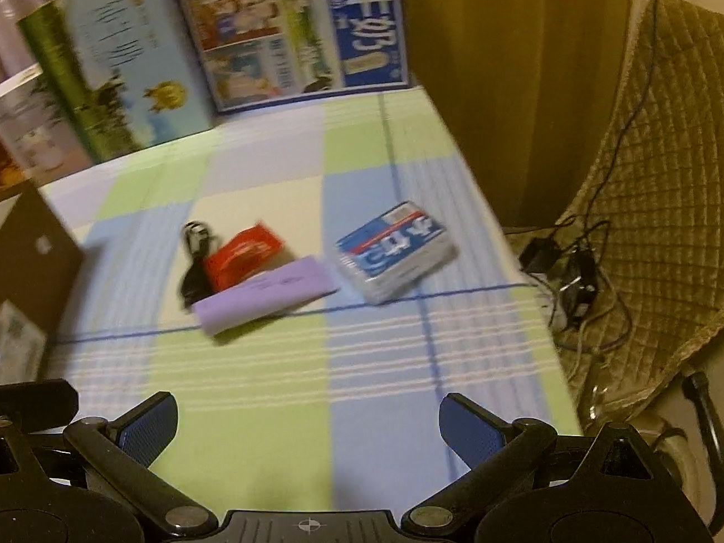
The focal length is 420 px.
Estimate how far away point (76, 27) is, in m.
0.387
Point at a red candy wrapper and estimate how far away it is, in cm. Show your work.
Position in the image: (249, 252)
Endpoints: (209, 277), (274, 234)
Size in pixels = sqrt((274 - 209)^2 + (277 - 234)^2) = 78 px
Real size ≈ 6.7 cm
Depth = focal length * real size / size in pixels = 420 * 6.7 / 78 = 36.1 cm
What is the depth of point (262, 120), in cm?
53.7
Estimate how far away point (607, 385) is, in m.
0.531
